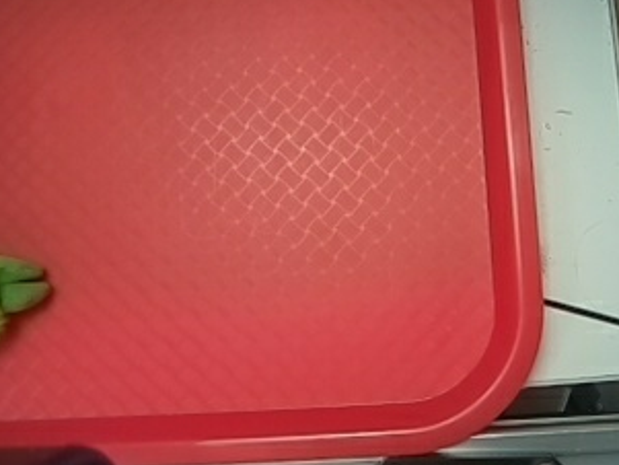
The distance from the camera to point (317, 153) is 290 mm.
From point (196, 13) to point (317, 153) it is 83 mm.
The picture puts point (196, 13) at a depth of 302 mm.
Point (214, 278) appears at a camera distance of 288 mm.
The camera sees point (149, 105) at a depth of 300 mm.
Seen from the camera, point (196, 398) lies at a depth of 285 mm.
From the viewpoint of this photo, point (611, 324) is 277 mm away.
